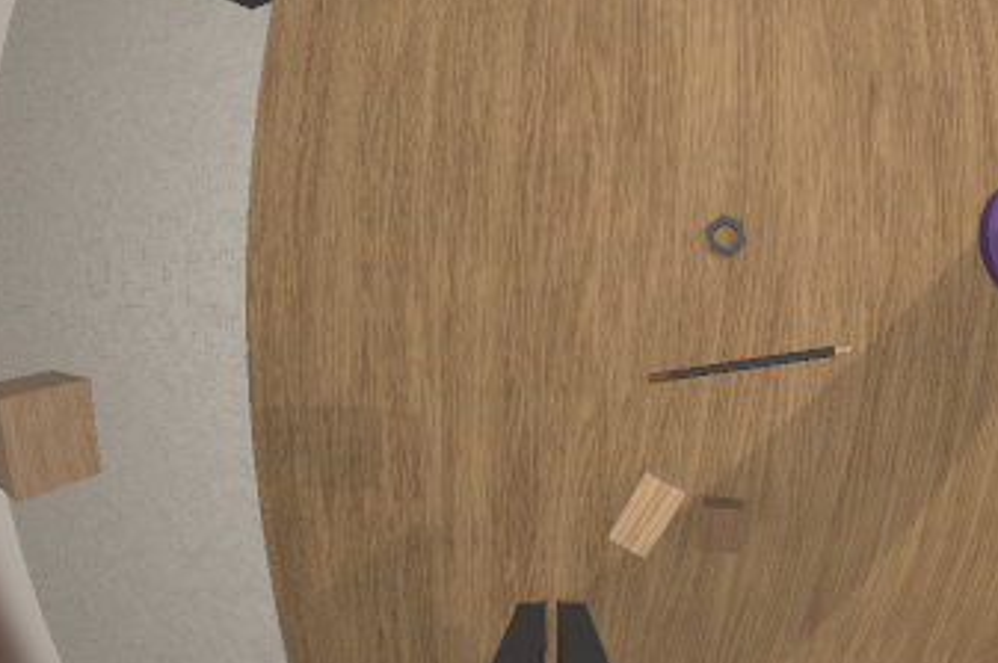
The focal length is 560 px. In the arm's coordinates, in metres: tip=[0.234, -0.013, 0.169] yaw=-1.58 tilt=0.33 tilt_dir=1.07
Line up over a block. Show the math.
Block: at (647, 513)
Going straight down, the gripper lands at: (660, 414)
Offset right in the image ≈ -0.003 m
Offset up in the image ≈ -0.070 m
Image right, in the arm's axes = (cos(yaw), sin(yaw)) = (cos(-1.58), sin(-1.58)) = (-0.009, -1.000)
Image up, in the arm's axes = (-sin(yaw), cos(yaw)) = (1.000, -0.009)
Move = offset right × image right + offset up × image up = -0.003 × (-0.009, -1.000) + (-0.070) × (1.000, -0.009) = (-0.070, 0.004) m
Target = tip + move = (0.234, -0.013) + (-0.070, 0.004) = (0.164, -0.009) m
Distance to move = √((-0.070)² + 0.004²) = 0.070 m
Lined up to begin with (within 0.02 m)? 0.070 ≥ 0.02, so no
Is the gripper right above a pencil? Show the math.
Pencil: at (747, 365)
Going straight down, the gripper lands at: (660, 414)
Offset right in the image ≈ 0.061 m
Offset up in the image ≈ 0.041 m
Image right, in the arm's axes = (cos(yaw), sin(yaw)) = (cos(-1.58), sin(-1.58)) = (-0.009, -1.000)
Image up, in the arm's axes = (-sin(yaw), cos(yaw)) = (1.000, -0.009)
Move = offset right × image right + offset up × image up = 0.061 × (-0.009, -1.000) + 0.041 × (1.000, -0.009) = (0.040, -0.061) m
Target = tip + move = (0.234, -0.013) + (0.040, -0.061) = (0.274, -0.074) m
Distance to move = √(0.040² + (-0.061)²) = 0.073 m
Lined up (within 0.02 m)? 0.073 ≥ 0.02, so no
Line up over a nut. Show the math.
Nut: at (718, 223)
Going straight down, the gripper lands at: (660, 414)
Offset right in the image ≈ 0.037 m
Offset up in the image ≈ 0.136 m
Image right, in the arm's axes = (cos(yaw), sin(yaw)) = (cos(-1.58), sin(-1.58)) = (-0.009, -1.000)
Image up, in the arm's axes = (-sin(yaw), cos(yaw)) = (1.000, -0.009)
Move = offset right × image right + offset up × image up = 0.037 × (-0.009, -1.000) + 0.136 × (1.000, -0.009) = (0.136, -0.038) m
Target = tip + move = (0.234, -0.013) + (0.136, -0.038) = (0.370, -0.051) m
Distance to move = √(0.136² + (-0.038)²) = 0.141 m
Lined up to begin with (within 0.02 m)? 0.141 ≥ 0.02, so no
